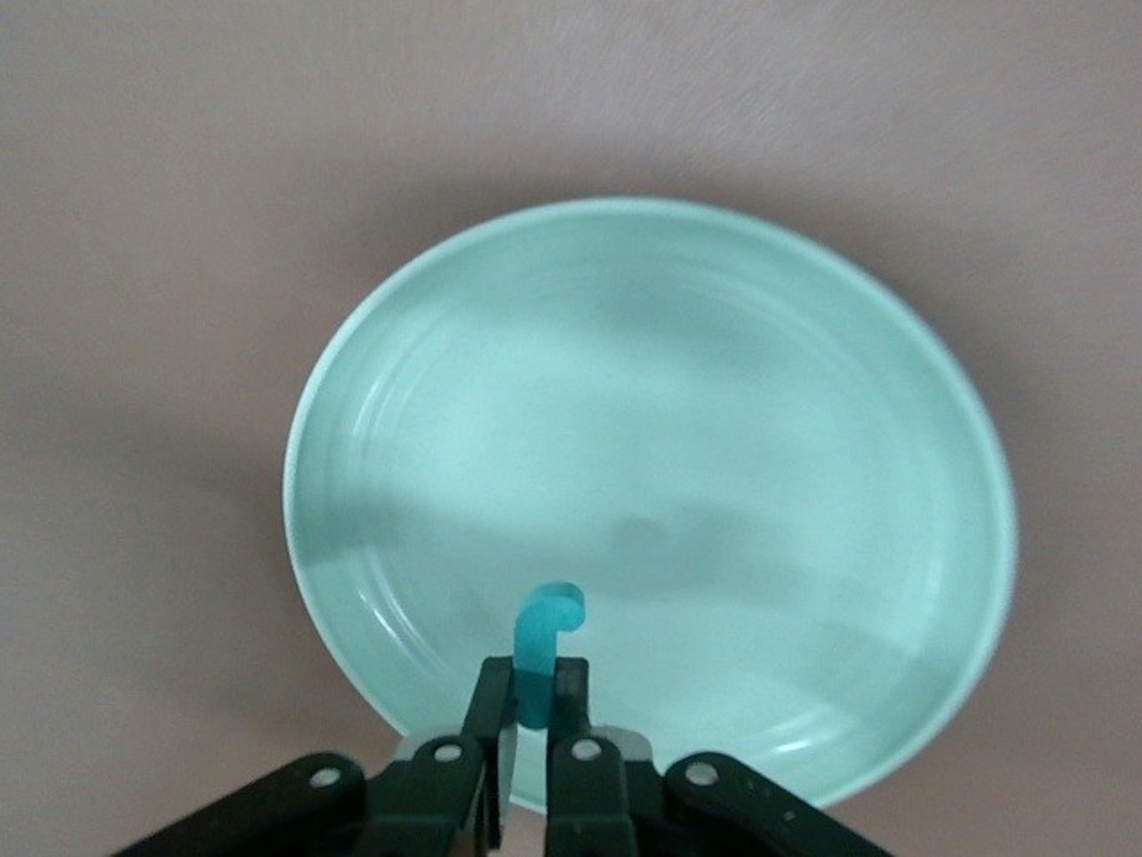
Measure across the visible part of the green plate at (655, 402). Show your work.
Real size: about 18.6 cm
Edges: (294, 423), (1015, 549)
Size in pixels = sqrt((1015 - 294)^2 + (549 - 423)^2) = 732 px
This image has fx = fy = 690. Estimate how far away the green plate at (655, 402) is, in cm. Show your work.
Distance from the camera = focal length * real size / size in pixels = 690 * 18.6 / 732 = 17.5 cm
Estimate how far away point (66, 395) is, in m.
0.22
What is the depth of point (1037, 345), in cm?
17.5
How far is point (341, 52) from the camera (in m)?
0.17
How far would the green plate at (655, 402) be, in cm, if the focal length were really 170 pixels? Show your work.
Distance from the camera = focal length * real size / size in pixels = 170 * 18.6 / 732 = 4.3 cm
